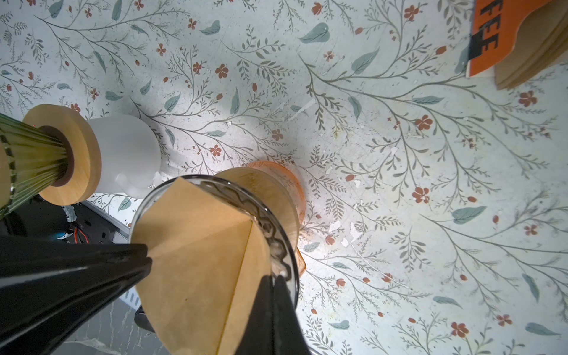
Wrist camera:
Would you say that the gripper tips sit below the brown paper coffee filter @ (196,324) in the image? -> No.
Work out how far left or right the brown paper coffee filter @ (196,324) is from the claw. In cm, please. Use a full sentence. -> Compared with the fingertips, the brown paper coffee filter @ (196,324) sits off to the side by 5 cm to the left.
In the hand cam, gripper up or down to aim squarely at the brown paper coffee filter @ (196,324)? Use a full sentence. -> To aim directly at the brown paper coffee filter @ (196,324), the end effector must shift, in its own camera frame, down.
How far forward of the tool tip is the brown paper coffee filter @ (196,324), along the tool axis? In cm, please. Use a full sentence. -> Looking down the gripper's axis, the fingertips are behind the brown paper coffee filter @ (196,324) by 1 cm.
